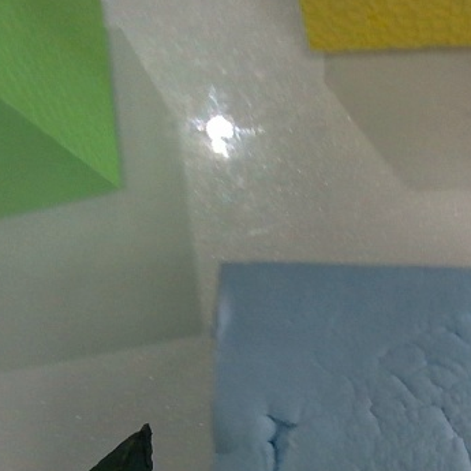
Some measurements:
> How big a vertical shift, in the gripper frame, aims the gripper at the yellow cube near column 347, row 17?
up: 6.7 cm
